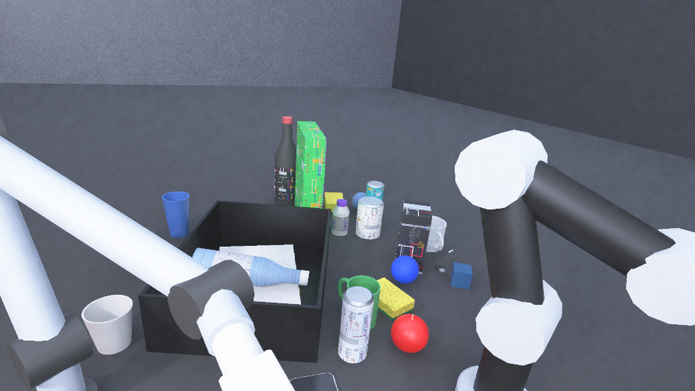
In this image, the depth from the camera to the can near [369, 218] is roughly 42.5 inches.
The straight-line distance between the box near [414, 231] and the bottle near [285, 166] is 18.6 inches.
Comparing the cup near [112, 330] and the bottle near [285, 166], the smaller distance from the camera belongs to the cup.
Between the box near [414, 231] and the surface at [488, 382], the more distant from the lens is the box near [414, 231].
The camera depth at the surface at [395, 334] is 27.5 inches.
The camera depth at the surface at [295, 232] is 40.2 inches.
